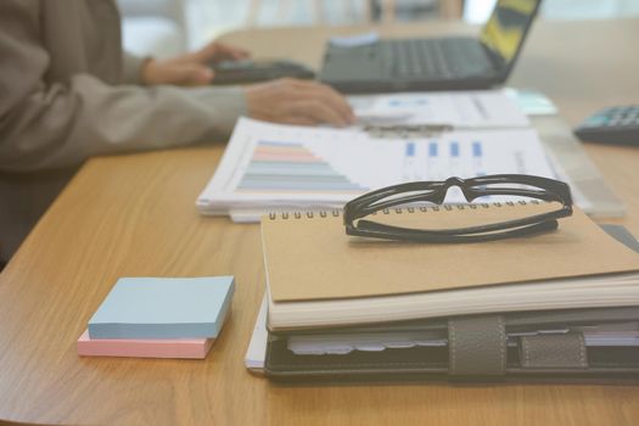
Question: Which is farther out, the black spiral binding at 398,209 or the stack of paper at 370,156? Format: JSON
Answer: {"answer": "stack of paper"}

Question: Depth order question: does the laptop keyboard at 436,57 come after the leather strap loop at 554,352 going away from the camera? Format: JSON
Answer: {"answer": true}

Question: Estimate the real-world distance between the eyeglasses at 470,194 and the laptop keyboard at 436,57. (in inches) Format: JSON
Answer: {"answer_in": 24.7}

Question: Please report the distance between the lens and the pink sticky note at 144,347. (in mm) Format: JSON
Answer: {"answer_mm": 715}

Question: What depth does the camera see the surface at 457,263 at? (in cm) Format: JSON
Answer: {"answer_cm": 69.9}

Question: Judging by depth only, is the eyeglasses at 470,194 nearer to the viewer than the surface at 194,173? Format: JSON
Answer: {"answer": true}

